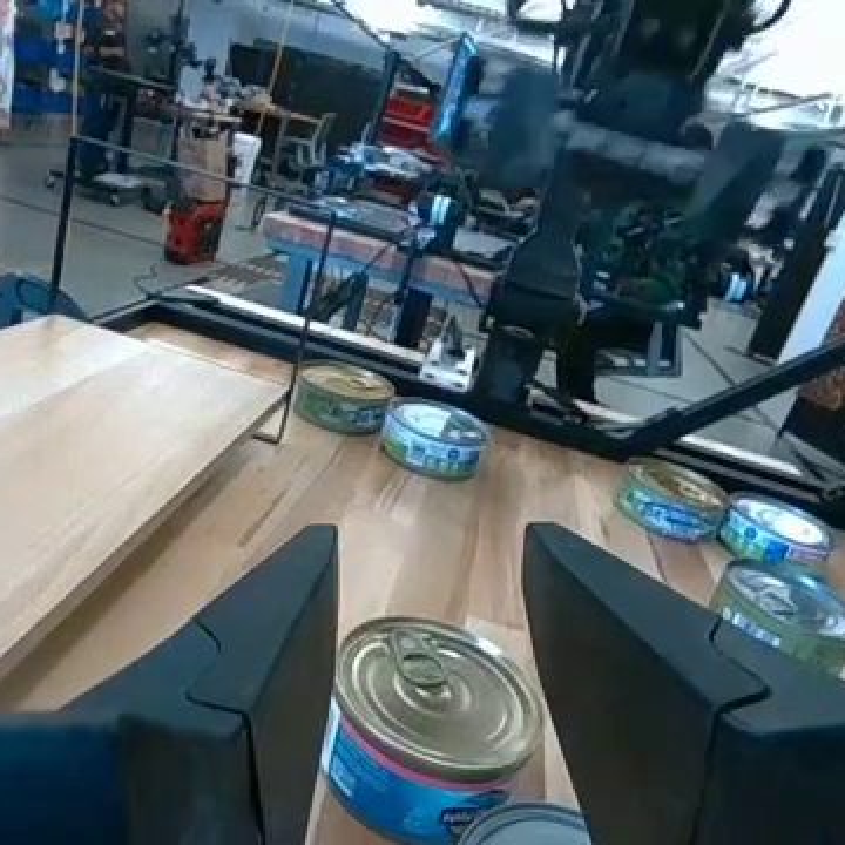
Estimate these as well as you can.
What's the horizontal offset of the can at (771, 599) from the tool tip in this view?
Right by 239 millimetres

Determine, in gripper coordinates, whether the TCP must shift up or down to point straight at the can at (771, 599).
Down

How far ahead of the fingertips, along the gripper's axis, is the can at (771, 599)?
Approx. 313 millimetres

